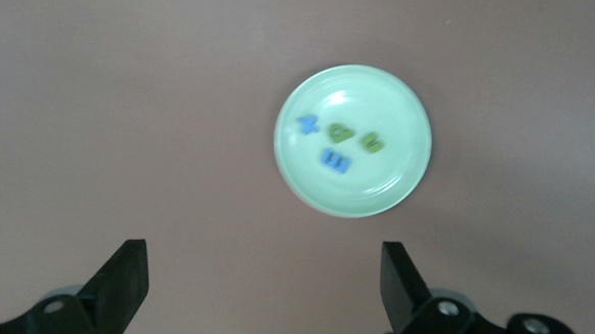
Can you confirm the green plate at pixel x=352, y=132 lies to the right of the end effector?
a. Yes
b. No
a. Yes
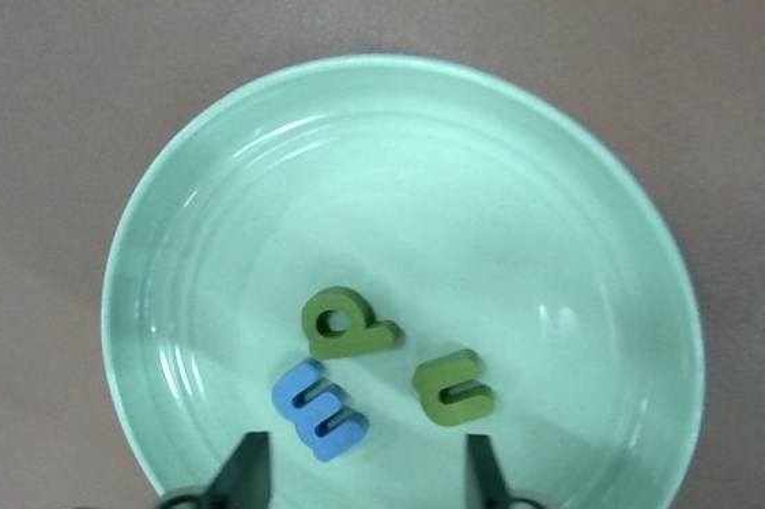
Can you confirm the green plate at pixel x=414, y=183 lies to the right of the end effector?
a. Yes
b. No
a. Yes
